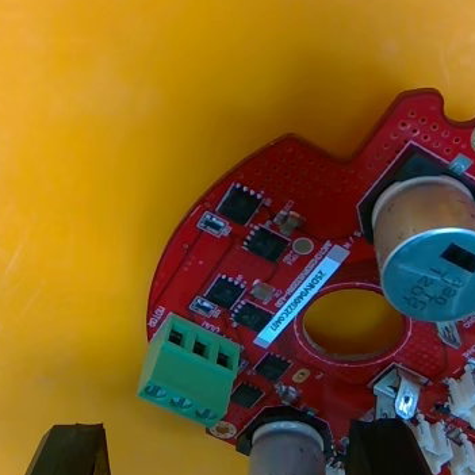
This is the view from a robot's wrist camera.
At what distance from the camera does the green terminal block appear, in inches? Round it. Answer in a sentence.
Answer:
That's 4 in.
